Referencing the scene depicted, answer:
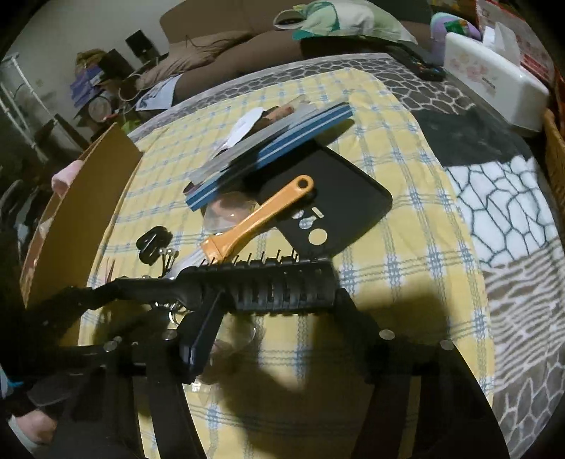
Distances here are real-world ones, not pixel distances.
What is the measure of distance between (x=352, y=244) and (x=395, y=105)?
0.618ft

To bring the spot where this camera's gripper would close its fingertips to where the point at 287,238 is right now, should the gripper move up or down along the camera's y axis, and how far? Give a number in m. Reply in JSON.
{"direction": "up", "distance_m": 0.033}

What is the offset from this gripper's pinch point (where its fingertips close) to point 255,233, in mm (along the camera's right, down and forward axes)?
(-17, -37, 31)

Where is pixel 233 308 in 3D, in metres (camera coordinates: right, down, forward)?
(-0.025, 0.043, 0.120)

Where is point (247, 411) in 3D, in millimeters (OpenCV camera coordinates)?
(-18, 109, 100)

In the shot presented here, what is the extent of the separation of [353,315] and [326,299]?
0.02m

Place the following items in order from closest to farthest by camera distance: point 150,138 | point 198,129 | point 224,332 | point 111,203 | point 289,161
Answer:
point 224,332
point 289,161
point 111,203
point 198,129
point 150,138

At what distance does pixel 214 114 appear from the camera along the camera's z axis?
0.31 metres

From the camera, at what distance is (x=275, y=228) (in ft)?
0.52

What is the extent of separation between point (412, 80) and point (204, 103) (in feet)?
1.27

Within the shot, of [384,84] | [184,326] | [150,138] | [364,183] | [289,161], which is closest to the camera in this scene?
[184,326]

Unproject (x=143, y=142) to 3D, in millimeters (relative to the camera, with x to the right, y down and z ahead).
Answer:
(-288, -196, 371)

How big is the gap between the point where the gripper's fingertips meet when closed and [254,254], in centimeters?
3.7

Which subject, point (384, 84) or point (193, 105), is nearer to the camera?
point (384, 84)

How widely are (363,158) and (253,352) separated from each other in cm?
16.9

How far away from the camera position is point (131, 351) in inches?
2.44

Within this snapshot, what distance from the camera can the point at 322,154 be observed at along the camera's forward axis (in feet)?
0.59

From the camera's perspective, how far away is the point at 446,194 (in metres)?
0.13

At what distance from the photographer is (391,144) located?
0.16 metres

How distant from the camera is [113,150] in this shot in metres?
0.26

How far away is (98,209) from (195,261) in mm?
217

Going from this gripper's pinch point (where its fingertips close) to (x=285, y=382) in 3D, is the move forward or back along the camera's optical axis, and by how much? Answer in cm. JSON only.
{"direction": "back", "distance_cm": 2.5}

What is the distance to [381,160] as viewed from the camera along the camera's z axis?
15.8 cm

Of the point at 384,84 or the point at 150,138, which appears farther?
the point at 150,138

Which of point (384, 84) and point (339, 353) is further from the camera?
point (384, 84)

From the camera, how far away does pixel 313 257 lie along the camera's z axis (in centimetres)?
13.7

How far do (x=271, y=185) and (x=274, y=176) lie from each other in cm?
1.1
